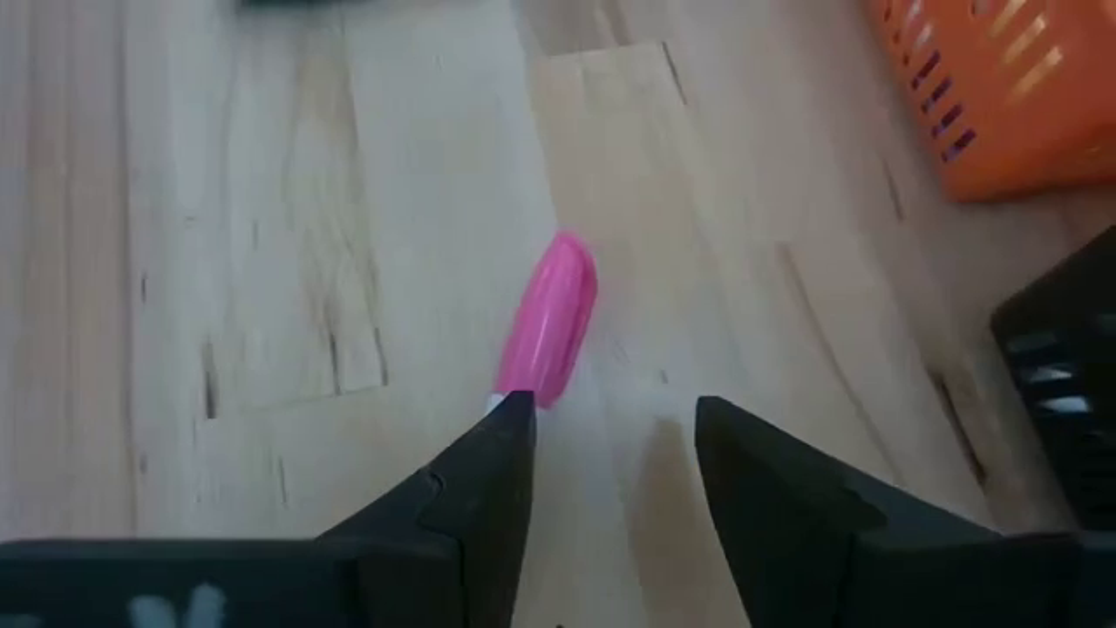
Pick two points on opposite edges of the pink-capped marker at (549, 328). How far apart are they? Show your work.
Physical span ≈ 1.3 cm
Endpoints: (517, 318), (582, 340)
Apparent span = √((582 − 517)² + (340 − 318)²) = 69 px
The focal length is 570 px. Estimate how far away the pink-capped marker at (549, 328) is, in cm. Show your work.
Distance = focal length × physical span ÷ apparent span = 570 × 1.3 ÷ 69 = 10.7 cm
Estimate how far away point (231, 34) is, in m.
0.122
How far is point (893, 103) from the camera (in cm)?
12.8
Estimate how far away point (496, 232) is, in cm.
11.4
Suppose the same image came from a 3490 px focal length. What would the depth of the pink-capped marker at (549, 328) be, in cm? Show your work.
Distance = focal length × physical span ÷ apparent span = 3490 × 1.3 ÷ 69 = 65.8 cm
